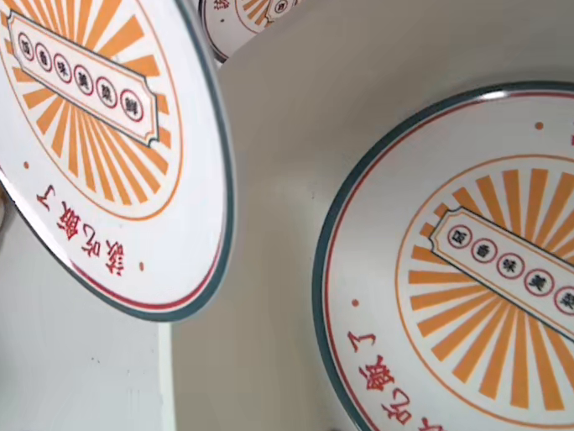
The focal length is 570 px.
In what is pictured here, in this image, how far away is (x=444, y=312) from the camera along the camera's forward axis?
0.958ft

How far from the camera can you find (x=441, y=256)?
300 millimetres

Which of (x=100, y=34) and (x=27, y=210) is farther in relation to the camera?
(x=27, y=210)

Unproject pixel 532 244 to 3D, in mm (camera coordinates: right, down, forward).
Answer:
(105, 9, 282)

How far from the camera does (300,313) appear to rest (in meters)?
0.33

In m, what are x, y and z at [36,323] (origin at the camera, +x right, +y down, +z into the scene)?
(-0.212, 0.085, 0.461)

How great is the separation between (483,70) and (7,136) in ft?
0.81

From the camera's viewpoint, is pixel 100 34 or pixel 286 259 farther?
pixel 286 259

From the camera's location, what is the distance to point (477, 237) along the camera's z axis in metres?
0.29

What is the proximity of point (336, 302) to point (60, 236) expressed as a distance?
0.15 m

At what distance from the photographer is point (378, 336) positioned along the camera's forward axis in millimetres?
302

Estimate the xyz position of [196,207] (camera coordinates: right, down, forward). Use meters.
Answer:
(-0.028, -0.003, 0.171)

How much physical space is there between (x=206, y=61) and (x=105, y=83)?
5.8 centimetres

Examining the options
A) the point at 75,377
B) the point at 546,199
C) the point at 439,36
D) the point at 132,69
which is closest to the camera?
the point at 132,69

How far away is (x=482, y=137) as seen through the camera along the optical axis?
305 mm

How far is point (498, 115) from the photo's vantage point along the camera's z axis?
0.30m

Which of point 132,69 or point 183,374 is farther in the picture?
point 183,374

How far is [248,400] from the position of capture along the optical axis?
291mm

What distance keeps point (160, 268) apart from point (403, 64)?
19.1 cm

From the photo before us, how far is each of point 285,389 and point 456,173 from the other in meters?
0.14

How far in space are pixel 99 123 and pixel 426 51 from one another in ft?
0.65

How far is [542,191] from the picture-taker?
0.944ft

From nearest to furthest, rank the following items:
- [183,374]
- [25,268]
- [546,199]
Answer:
[183,374], [546,199], [25,268]
